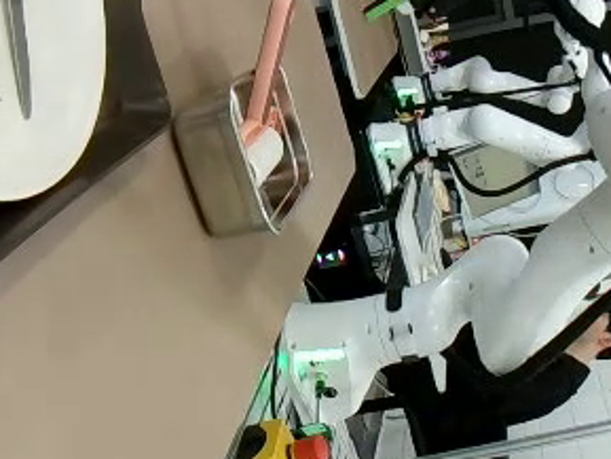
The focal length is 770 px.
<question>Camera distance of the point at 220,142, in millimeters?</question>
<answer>It's roughly 577 millimeters from the lens.</answer>
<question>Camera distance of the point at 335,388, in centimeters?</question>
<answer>The depth is 115 centimeters.</answer>
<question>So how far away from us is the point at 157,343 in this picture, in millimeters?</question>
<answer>That's 499 millimeters.</answer>
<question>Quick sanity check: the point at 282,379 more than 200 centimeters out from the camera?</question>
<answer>no</answer>
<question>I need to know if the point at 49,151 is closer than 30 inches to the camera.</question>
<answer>yes</answer>
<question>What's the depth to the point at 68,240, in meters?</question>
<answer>Estimated at 0.43 meters.</answer>
